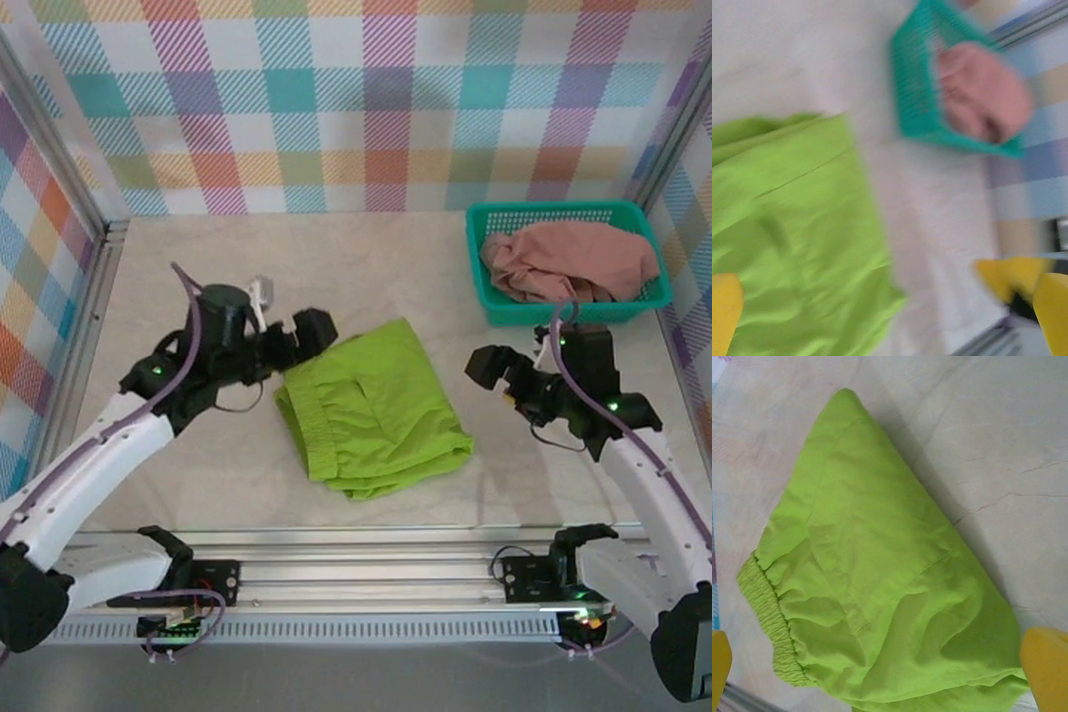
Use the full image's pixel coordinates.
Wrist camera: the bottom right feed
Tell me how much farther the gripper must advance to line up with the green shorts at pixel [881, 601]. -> 12.1 cm
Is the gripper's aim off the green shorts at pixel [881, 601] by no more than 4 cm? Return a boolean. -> false
